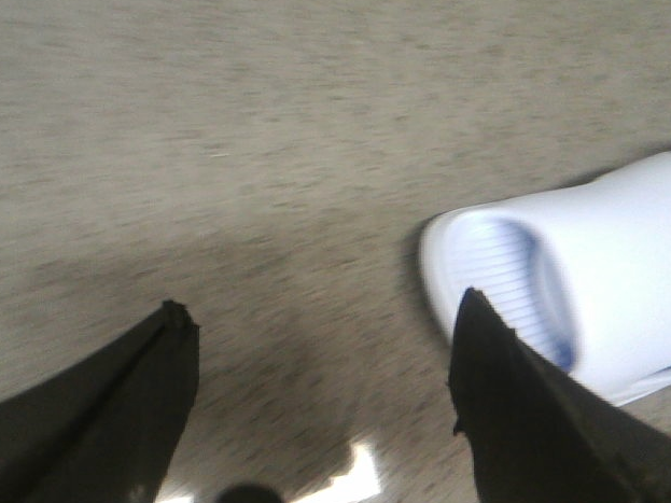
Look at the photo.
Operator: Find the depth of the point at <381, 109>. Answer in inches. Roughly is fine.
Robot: 11
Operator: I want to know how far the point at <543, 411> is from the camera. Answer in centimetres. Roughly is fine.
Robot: 8
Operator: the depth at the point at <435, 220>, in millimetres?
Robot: 238
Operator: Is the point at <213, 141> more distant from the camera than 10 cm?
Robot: Yep.
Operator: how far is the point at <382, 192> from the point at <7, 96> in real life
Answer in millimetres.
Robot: 174
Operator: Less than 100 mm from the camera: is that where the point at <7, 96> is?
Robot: Nope.
